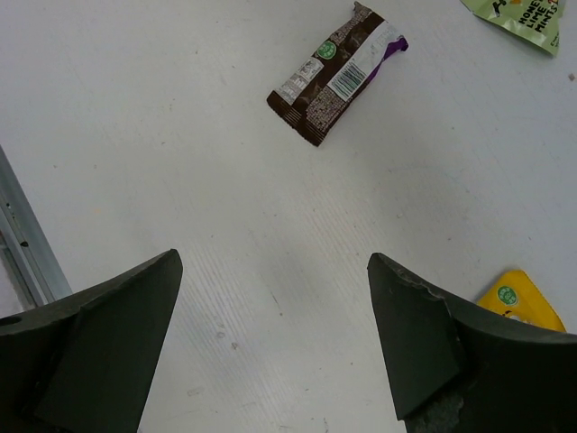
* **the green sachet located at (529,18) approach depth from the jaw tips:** 24 cm
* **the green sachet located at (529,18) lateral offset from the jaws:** Right 21 cm
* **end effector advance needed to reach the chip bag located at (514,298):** 5 cm
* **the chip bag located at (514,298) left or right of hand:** Right
